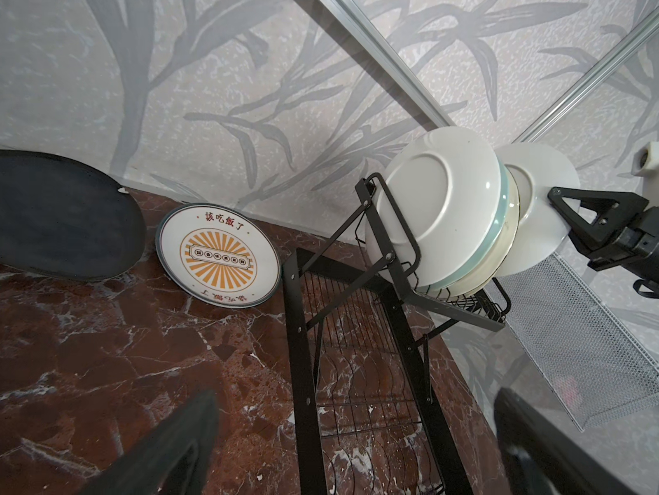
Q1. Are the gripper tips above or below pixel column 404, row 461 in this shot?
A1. Above.

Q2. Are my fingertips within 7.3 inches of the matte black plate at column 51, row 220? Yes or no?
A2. No.

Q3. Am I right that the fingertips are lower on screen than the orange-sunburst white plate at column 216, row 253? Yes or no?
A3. Yes.

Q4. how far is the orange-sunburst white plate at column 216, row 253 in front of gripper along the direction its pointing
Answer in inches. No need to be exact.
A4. 14 inches.

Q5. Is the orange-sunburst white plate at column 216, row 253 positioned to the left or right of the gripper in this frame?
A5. Left.

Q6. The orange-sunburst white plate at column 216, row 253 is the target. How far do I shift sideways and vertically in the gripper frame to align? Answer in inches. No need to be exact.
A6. Left: 9 inches / down: 5 inches.

